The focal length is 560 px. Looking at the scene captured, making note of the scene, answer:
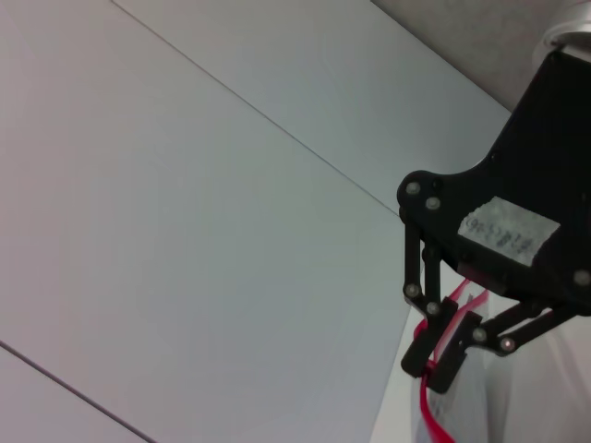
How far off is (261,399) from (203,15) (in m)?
0.481

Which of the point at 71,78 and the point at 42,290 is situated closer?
the point at 42,290

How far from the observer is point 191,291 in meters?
0.520

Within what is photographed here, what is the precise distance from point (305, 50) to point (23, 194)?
44.1 cm

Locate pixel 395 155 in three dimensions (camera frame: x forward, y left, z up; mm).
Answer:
(765, -144, 93)

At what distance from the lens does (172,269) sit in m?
0.522

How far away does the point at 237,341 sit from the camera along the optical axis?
0.517 m

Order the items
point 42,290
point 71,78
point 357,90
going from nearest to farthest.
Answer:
point 42,290 → point 71,78 → point 357,90

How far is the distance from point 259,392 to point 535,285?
1.109 feet

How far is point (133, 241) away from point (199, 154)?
5.31 inches

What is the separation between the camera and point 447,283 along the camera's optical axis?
0.610m

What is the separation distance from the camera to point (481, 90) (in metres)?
0.954

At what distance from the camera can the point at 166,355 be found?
1.572ft

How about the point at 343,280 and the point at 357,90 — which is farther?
the point at 357,90

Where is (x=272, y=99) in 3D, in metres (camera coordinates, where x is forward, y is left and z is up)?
(0.704, 0.021, 0.156)

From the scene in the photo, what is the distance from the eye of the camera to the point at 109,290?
19.02 inches

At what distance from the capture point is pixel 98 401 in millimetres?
436

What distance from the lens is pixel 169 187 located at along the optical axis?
565 mm

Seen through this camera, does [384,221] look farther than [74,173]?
Yes

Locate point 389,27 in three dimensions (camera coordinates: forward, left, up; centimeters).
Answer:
(91.7, -16.2, 31.9)

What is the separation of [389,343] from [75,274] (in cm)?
32.5

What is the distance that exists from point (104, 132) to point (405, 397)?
1.278 ft

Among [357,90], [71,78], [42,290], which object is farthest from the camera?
[357,90]
